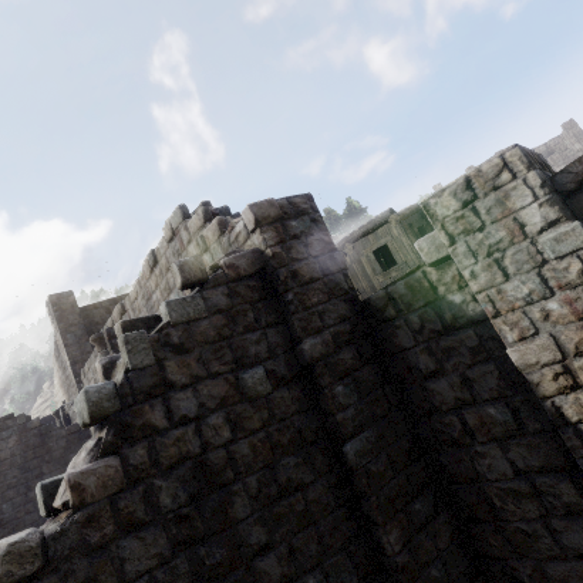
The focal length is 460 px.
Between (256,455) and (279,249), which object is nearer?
(256,455)

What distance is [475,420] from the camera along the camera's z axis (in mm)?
6399

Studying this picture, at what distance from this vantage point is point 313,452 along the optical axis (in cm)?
632

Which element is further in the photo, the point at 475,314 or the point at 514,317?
the point at 475,314

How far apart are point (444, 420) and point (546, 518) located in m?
1.51

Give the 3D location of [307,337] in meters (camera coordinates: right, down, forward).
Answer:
(0.21, 0.64, 6.57)

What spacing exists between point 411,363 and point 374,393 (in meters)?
0.69

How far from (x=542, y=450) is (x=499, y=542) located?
1475 mm

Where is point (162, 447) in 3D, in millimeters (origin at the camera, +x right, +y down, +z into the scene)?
(-1519, 1800, 5391)

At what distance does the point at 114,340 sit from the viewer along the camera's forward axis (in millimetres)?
14558

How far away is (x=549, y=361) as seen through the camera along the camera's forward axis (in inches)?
210

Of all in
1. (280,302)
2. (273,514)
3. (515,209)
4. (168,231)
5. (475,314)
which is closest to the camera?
(515,209)

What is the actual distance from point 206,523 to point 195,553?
0.99ft

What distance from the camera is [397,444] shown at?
669 cm

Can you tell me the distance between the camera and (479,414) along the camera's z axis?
6.35 metres

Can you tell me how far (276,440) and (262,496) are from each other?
681 millimetres

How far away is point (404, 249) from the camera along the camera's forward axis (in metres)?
16.9

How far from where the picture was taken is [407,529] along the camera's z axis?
630 centimetres

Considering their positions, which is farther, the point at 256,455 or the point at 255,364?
the point at 255,364

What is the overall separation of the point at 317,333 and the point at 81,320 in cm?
2098

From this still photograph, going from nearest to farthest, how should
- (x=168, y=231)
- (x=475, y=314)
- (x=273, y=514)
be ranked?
(x=273, y=514) → (x=475, y=314) → (x=168, y=231)

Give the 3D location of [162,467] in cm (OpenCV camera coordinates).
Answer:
(-149, 200, 532)

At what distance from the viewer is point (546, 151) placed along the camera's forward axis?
2812 inches
